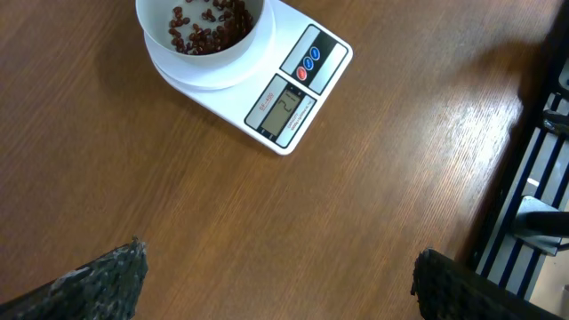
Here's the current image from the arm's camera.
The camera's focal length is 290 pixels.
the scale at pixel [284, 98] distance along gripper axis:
250 mm
